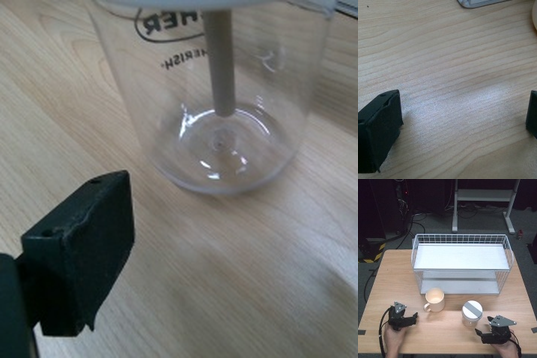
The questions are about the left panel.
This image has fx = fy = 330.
What is the distance between the camera and point <65, 330>?
It's roughly 0.069 metres from the lens.
I want to know how far point <288, 125> is from point <65, 330>.
Straight line: 0.127 metres.
depth from camera for point <285, 308>
The depth is 0.108 metres.
Would point <239, 215> be more than 0.2 metres from the camera in this shot?
no
Is point <288, 125> nearer the camera than point <343, 43>, or is it the reverse?
Should be point <288, 125>.
what's the real distance point <343, 43> to point <221, 43>
Around 0.108 metres.
Estimate the distance from the camera to point <221, 43>.
It's roughly 0.121 metres from the lens.
